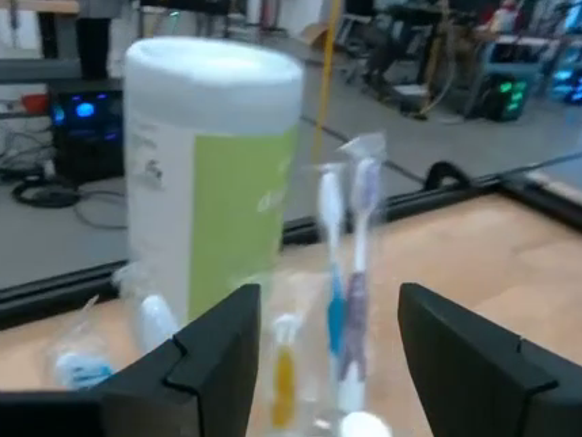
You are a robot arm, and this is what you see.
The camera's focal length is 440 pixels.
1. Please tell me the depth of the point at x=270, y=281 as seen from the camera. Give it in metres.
0.321 m
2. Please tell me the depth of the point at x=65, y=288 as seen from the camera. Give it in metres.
0.354 m
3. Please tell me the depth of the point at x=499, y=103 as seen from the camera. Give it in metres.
4.663 m
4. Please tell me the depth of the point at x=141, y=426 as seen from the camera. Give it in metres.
0.043 m
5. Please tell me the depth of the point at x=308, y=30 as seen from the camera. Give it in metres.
5.928 m
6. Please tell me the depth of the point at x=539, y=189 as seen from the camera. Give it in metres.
0.705 m
